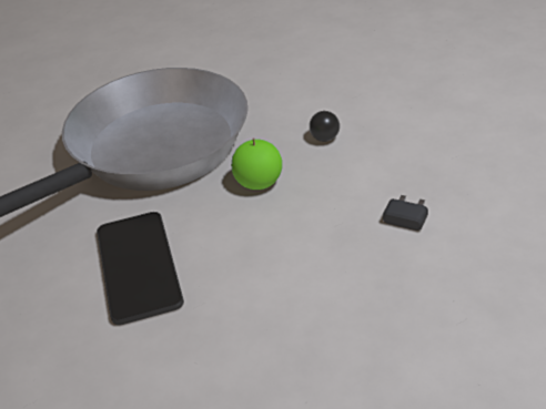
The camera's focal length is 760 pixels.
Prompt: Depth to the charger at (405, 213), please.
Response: Roughly 32.8 in

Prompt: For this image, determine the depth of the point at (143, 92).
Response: Roughly 42.0 in

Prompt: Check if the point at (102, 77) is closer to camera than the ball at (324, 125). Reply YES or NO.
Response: NO

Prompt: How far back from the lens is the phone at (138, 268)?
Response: Roughly 32.3 in

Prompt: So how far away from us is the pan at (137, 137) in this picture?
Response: Roughly 39.9 in

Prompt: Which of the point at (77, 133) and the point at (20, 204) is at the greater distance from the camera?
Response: The point at (77, 133)

